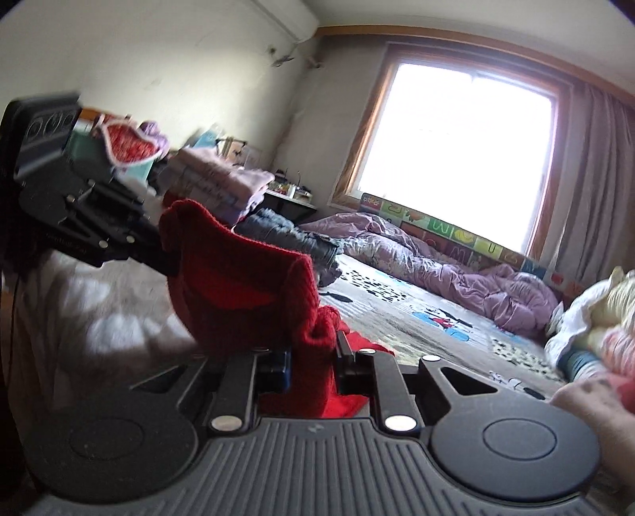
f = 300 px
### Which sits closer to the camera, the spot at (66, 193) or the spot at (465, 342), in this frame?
spot at (66, 193)

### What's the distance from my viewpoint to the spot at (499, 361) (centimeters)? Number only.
61.1

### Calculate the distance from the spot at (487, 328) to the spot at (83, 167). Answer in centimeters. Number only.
123.7

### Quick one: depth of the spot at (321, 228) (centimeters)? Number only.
188.1

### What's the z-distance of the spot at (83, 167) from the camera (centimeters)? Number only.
20.1

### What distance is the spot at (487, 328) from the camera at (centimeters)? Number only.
99.4

